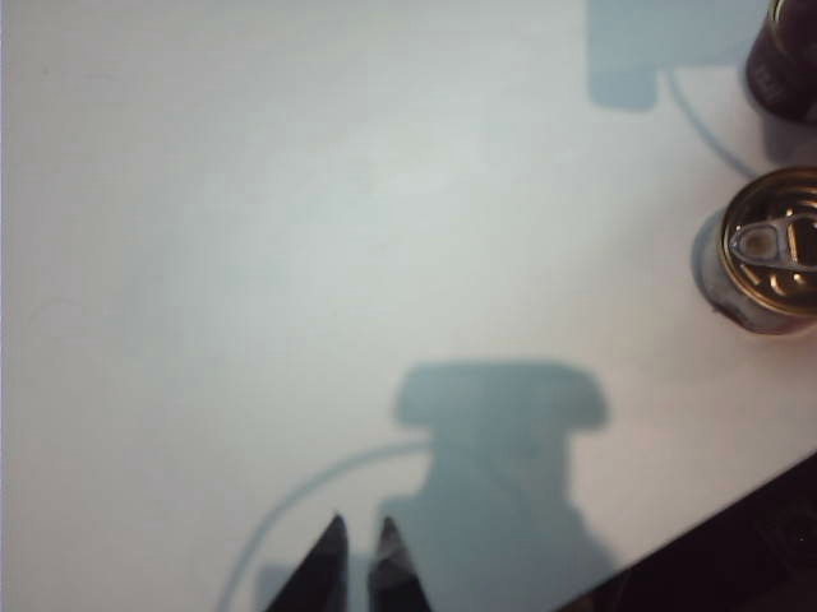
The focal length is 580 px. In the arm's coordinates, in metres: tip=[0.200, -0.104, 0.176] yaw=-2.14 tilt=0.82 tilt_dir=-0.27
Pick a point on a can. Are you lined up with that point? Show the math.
Can: pixel (756, 249)
Going straight down, the gripper lands at: (508, 499)
Error right in the picture ≈ 0.092 m
Error up in the picture ≈ 0.087 m
Picture right, in the arm's axes = (cos(yaw), sin(yaw)) = (cos(-2.14), sin(-2.14)) = (-0.539, -0.842)
Picture up, in the arm's axes = (-sin(yaw), cos(yaw)) = (0.842, -0.539)
Move = error right · picture right + error up · picture up = 0.092 · (-0.539, -0.842) + 0.087 · (0.842, -0.539) = (0.024, -0.124) m
Goal = tip + move = (0.200, -0.104) + (0.024, -0.124) = (0.224, -0.228) m
Length of the move = √(0.024² + (-0.124)²) = 0.126 m
Lined up (within 0.02 m)? 0.126 ≥ 0.02, so no
